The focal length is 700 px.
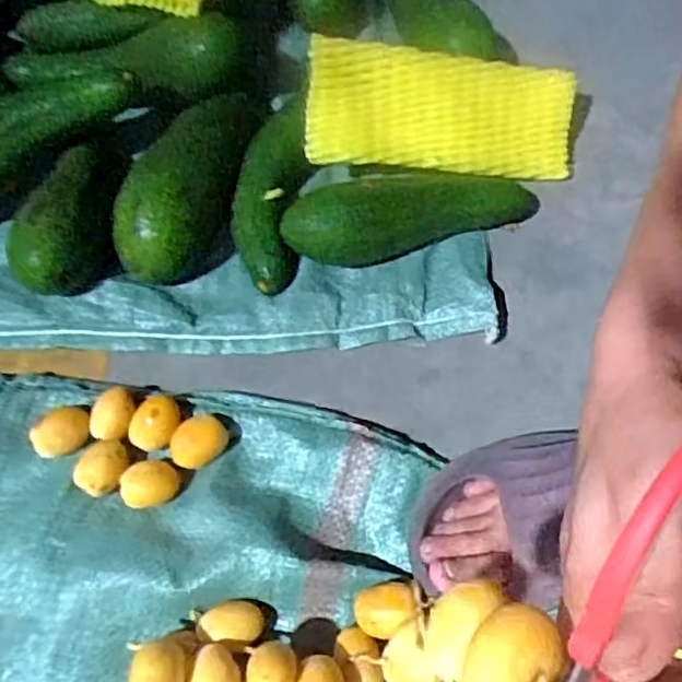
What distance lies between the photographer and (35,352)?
0.525 m

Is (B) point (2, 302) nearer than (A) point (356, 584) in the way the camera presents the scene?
No

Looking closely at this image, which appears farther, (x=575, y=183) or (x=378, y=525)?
(x=575, y=183)

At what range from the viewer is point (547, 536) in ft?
1.369

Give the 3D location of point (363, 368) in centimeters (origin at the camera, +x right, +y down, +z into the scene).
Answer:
(1.7, 2.1, 52.7)

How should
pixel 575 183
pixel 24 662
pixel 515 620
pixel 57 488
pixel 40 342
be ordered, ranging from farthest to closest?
pixel 575 183 → pixel 40 342 → pixel 57 488 → pixel 24 662 → pixel 515 620

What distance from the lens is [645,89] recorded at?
64.4 cm

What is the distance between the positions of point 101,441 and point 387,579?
21.0 centimetres

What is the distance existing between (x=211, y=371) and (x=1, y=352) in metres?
0.159

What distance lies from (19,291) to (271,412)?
22.0 cm

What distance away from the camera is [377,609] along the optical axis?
426 mm

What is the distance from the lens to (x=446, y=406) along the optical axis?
0.517 m

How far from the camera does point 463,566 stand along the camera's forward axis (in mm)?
432

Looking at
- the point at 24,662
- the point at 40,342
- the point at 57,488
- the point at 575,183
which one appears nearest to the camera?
the point at 24,662

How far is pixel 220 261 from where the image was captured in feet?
1.830

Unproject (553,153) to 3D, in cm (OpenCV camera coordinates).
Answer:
(18.1, -16.0, 59.4)

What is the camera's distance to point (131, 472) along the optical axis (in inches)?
18.20

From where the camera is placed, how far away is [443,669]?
0.266 meters

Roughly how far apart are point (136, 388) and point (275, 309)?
121mm

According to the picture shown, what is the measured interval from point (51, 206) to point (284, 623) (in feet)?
1.114

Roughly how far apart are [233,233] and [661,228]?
0.337 m

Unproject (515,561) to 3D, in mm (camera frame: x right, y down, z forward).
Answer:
(105, 133, 420)

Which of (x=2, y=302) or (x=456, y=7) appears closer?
(x=2, y=302)
